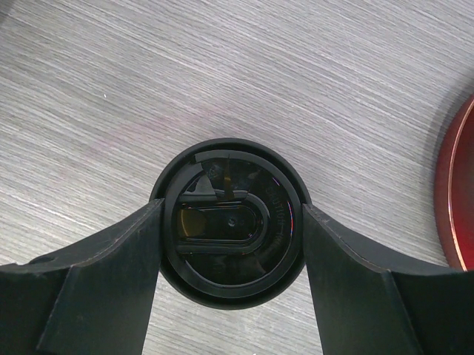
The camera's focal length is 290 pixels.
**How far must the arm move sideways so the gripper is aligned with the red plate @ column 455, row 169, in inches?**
right by 7.6

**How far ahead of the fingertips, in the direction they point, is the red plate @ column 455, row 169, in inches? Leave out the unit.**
3.4

